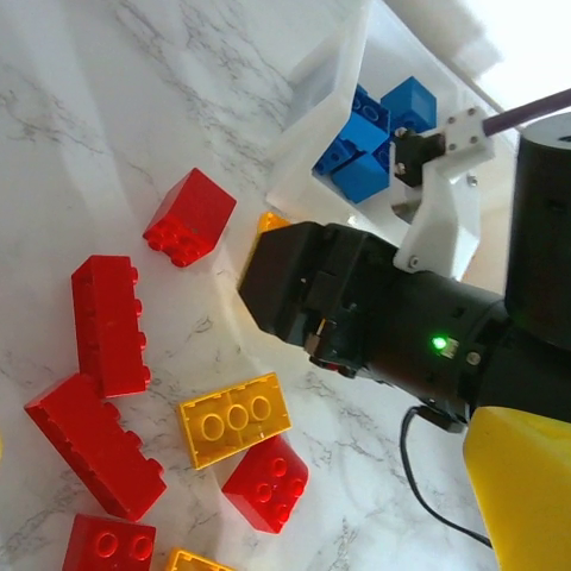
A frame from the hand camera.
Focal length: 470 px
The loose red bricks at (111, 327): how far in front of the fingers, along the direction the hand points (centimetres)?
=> around 10.0 cm
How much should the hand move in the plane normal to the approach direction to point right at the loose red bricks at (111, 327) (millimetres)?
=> left by 54 mm and down by 45 mm
